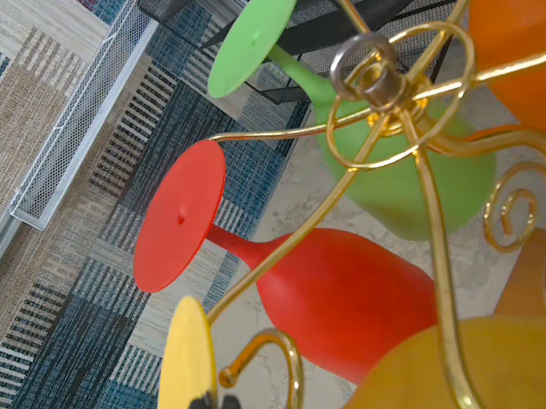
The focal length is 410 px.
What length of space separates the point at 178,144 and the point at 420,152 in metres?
0.686

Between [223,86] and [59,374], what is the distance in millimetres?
688

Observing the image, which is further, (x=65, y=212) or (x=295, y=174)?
(x=295, y=174)

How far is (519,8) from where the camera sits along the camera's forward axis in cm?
19.9

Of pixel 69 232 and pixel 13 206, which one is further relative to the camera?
pixel 69 232

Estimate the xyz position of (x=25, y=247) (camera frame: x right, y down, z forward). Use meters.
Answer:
(-0.422, 0.069, 0.642)

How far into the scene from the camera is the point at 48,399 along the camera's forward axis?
68.8 cm

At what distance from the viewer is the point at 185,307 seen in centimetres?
12.5

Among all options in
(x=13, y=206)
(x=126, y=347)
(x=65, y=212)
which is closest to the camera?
(x=13, y=206)

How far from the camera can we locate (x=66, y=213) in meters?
0.673

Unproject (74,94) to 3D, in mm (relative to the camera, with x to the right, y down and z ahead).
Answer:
(-330, -170, 628)

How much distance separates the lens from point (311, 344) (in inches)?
9.31

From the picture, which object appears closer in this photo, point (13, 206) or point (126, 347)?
point (13, 206)

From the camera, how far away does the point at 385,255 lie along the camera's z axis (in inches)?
10.28

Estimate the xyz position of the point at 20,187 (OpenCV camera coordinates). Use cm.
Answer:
(-40.2, -2.5, 59.4)

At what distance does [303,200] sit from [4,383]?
1.935 feet

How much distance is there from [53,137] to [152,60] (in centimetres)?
23.0

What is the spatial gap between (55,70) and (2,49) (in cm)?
8.3

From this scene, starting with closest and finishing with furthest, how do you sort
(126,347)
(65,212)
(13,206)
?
(13,206)
(65,212)
(126,347)

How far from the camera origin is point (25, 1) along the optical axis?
0.603 metres

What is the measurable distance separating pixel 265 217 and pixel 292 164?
0.359ft

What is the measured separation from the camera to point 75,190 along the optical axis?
2.225 feet

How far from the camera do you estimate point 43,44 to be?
0.624 metres
